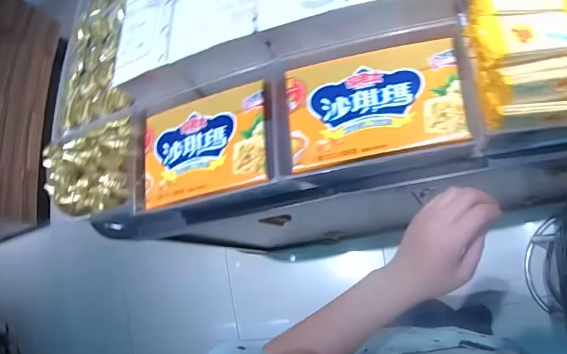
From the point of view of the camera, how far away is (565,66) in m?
0.428

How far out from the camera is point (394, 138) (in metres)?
0.593

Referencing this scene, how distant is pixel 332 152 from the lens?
62.1 cm

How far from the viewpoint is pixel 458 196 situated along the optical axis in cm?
34.1

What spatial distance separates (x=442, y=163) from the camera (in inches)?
26.14

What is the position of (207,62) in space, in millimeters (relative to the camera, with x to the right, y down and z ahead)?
(-136, -185, 686)

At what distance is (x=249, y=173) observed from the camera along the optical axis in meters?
0.671

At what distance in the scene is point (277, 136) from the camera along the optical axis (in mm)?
657

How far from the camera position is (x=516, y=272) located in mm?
1198

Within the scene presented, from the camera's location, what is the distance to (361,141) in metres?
0.605
